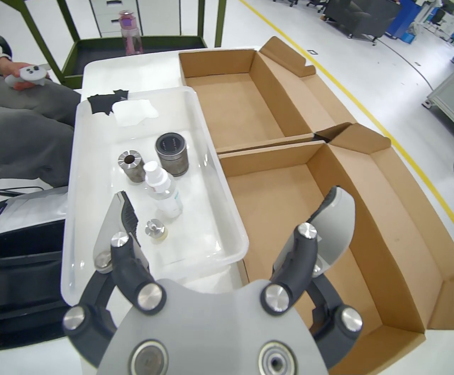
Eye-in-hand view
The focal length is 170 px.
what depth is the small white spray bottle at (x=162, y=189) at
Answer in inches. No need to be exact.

8 inches

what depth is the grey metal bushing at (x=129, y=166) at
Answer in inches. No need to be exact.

11 inches

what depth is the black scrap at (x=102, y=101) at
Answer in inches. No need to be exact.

11 inches

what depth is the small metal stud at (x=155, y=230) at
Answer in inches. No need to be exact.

9 inches

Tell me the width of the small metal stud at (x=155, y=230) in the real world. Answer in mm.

28 millimetres

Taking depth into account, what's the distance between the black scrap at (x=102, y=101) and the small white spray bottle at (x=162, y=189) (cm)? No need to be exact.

21 centimetres

